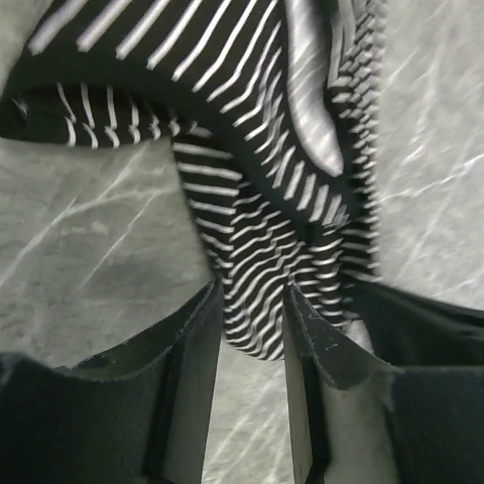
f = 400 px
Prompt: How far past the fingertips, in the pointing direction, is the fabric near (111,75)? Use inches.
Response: 2.0 inches.

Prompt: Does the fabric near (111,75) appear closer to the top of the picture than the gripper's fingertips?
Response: Yes.

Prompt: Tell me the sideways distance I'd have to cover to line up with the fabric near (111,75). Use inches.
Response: 1.9 inches to the left.

